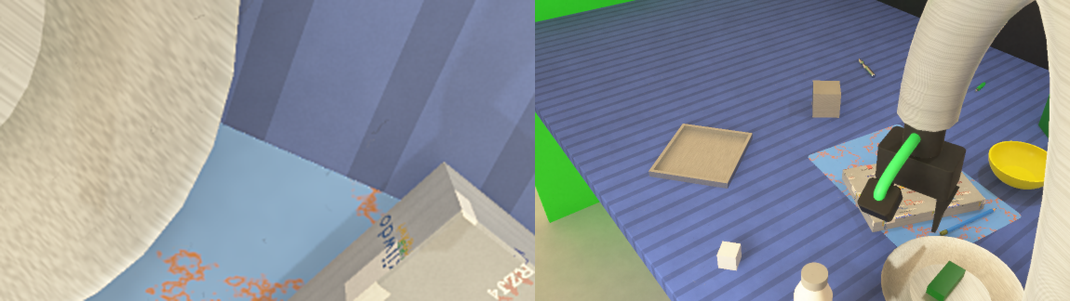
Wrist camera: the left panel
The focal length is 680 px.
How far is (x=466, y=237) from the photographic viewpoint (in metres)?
0.146

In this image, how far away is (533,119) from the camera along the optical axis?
0.513 feet

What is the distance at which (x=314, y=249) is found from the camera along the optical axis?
0.577 feet

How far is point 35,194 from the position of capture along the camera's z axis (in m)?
0.157

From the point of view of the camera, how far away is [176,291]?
0.605 ft

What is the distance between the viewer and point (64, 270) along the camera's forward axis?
16.0cm

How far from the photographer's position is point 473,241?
14.7 cm

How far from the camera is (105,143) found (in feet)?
0.486

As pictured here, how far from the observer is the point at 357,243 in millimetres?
171
